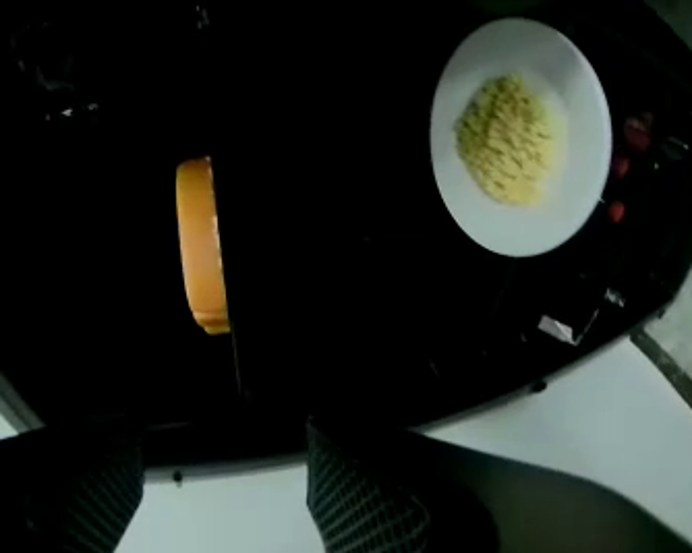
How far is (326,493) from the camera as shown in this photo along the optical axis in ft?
0.27

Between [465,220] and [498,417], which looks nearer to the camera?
[465,220]

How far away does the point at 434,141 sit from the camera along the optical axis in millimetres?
265

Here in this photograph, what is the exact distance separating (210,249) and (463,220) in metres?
0.20

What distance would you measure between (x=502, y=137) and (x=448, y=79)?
6.5 centimetres

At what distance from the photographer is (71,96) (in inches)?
3.76

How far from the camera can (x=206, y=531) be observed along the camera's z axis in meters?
0.27

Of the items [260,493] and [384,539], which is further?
[260,493]

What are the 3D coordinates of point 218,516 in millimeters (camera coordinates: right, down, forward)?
(-121, 279, 288)

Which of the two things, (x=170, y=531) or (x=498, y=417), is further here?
(x=498, y=417)

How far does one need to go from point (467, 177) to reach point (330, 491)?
23.3 centimetres

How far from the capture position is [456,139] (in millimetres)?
245

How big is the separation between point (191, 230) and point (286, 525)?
1.122ft

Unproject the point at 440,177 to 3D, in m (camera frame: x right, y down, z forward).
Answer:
(0.082, -0.082, 0.271)

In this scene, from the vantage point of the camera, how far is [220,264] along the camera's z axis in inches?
5.64

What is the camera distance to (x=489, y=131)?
21.4 cm

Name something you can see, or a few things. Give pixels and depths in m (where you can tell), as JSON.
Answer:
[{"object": "bread", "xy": [199, 245], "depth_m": 0.138}, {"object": "plate", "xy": [519, 137]}]

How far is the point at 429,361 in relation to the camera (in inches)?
13.30
